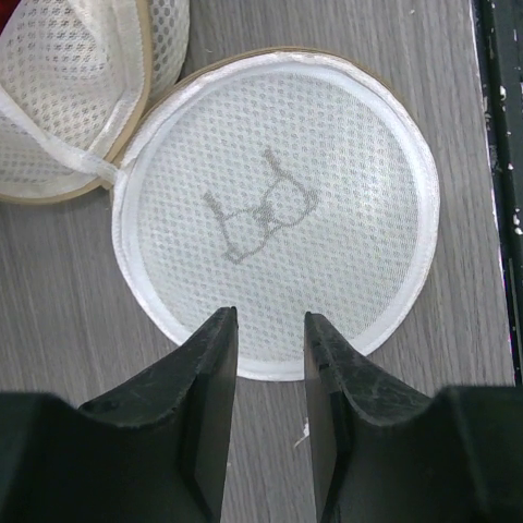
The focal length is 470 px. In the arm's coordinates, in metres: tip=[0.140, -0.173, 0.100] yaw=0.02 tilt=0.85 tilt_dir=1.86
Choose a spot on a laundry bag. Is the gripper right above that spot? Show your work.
Laundry bag: pixel (268, 173)
Going straight down, the gripper lands at: (322, 289)
Error right in the picture ≈ -0.026 m
Error up in the picture ≈ 0.058 m
Picture right, in the arm's axes = (cos(yaw), sin(yaw)) = (cos(0.02), sin(0.02)) = (1.000, 0.020)
Picture up, in the arm's axes = (-sin(yaw), cos(yaw)) = (-0.020, 1.000)
Move = error right × picture right + error up × picture up = -0.026 × (1.000, 0.020) + 0.058 × (-0.020, 1.000) = (-0.027, 0.057) m
New position = tip + move = (0.140, -0.173) + (-0.027, 0.057) = (0.113, -0.116) m
Distance to move = √((-0.027)² + 0.057²) = 0.063 m
Lined up (within 0.02 m)? 0.063 ≥ 0.02, so no
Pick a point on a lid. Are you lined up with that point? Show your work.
Lid: pixel (278, 201)
Going straight down, the gripper lands at: (322, 289)
Error right in the picture ≈ -0.021 m
Error up in the picture ≈ 0.044 m
Picture right, in the arm's axes = (cos(yaw), sin(yaw)) = (cos(0.02), sin(0.02)) = (1.000, 0.020)
Picture up, in the arm's axes = (-sin(yaw), cos(yaw)) = (-0.020, 1.000)
Move = error right × picture right + error up × picture up = -0.021 × (1.000, 0.020) + 0.044 × (-0.020, 1.000) = (-0.022, 0.044) m
New position = tip + move = (0.140, -0.173) + (-0.022, 0.044) = (0.118, -0.129) m
Distance to move = √((-0.022)² + 0.044²) = 0.049 m
Lined up (within 0.02 m)? 0.049 ≥ 0.02, so no
